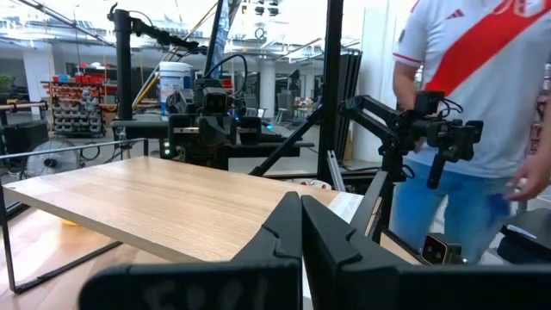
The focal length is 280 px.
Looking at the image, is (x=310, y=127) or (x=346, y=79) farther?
(x=346, y=79)

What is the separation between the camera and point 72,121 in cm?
373.8

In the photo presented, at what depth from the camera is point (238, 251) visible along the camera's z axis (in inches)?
8.34

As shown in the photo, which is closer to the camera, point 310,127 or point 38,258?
point 38,258

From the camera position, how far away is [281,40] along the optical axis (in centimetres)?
416.4

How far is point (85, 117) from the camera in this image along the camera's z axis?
3.747 metres

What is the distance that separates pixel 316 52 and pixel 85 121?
132.83 inches

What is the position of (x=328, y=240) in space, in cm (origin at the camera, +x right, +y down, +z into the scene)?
(1.3, 2.1, 7.0)

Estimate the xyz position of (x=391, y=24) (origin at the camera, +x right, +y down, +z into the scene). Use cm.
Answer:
(160.8, -189.0, 392.9)

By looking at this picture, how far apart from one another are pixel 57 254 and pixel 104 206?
0.843 ft

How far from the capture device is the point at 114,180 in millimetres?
364

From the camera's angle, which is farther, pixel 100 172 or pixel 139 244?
pixel 100 172

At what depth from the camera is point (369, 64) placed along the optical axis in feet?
13.567

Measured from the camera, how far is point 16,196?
1.050ft

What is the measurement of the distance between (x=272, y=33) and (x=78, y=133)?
3076mm

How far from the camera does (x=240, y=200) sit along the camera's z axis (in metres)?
0.311

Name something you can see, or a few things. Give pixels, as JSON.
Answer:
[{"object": "person", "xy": [482, 102]}]

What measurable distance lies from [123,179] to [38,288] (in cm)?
18.3
